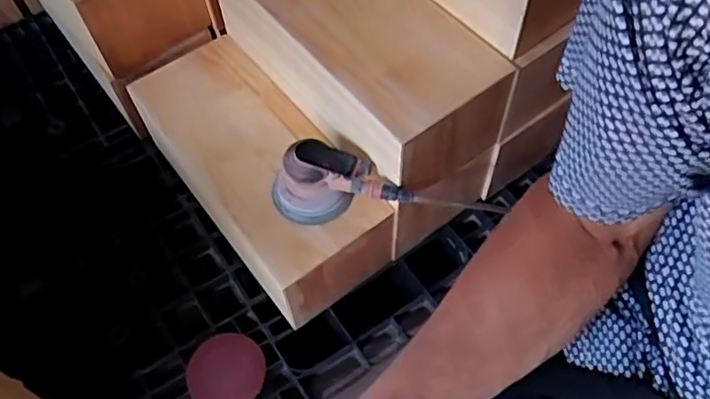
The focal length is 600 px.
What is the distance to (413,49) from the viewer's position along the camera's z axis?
31.98 inches

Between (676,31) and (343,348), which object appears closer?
(676,31)

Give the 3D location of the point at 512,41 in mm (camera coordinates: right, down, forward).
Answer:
(195, -196, 748)

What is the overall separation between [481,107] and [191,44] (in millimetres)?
547

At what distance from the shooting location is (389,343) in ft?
3.367

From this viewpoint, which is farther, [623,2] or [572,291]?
[572,291]

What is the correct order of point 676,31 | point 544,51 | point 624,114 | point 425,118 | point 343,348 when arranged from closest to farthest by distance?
1. point 676,31
2. point 624,114
3. point 425,118
4. point 544,51
5. point 343,348

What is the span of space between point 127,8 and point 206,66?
146mm

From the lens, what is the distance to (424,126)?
730 mm

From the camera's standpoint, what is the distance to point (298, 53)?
83.2 cm

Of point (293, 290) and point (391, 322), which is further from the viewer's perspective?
point (391, 322)

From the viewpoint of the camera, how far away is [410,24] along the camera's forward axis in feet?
2.731

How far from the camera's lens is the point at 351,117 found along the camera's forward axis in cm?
80.4

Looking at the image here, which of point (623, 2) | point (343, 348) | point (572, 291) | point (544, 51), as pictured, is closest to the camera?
point (623, 2)

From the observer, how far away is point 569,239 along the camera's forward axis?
395 mm

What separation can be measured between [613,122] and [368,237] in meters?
0.589

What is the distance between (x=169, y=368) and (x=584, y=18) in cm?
81.6

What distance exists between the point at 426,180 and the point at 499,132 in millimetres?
135

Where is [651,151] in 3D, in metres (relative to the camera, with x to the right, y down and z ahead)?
(0.139, -0.023, 0.284)

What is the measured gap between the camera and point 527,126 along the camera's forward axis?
93.2 centimetres

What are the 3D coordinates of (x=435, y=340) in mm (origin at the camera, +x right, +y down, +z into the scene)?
(51, 90, 385)

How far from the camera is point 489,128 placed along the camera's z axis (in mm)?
852

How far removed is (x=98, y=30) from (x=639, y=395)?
2.896ft
